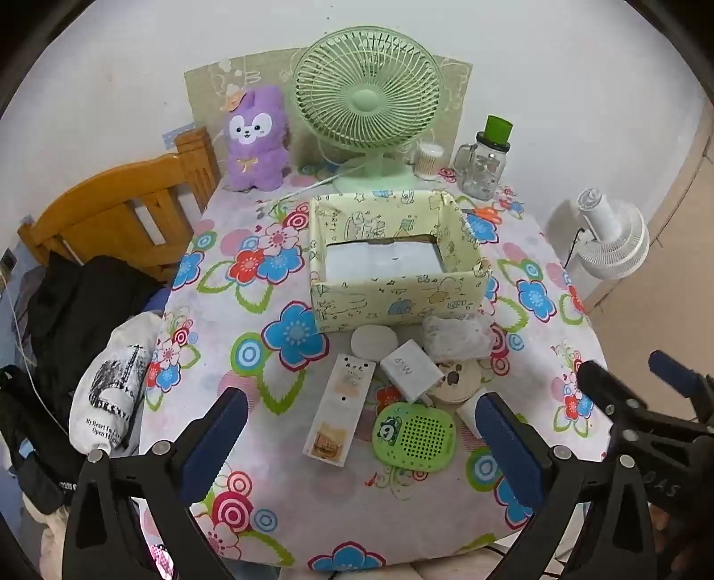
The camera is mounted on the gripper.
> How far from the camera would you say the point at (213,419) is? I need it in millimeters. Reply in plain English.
The point at (213,419) lies at roughly 80 millimeters from the camera.
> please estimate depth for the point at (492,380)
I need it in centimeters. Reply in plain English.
The range from the camera to the point at (492,380) is 31.0 centimeters.
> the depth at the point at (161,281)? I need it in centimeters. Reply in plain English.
The camera sees the point at (161,281) at a depth of 75.8 centimeters.
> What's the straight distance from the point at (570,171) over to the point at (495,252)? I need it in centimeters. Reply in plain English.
Measured point to point, the point at (570,171) and the point at (495,252) are 53.7 centimeters apart.
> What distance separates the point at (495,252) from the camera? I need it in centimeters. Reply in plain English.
The point at (495,252) lies at roughly 42.9 centimeters from the camera.
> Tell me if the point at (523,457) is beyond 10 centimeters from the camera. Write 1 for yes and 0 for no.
0
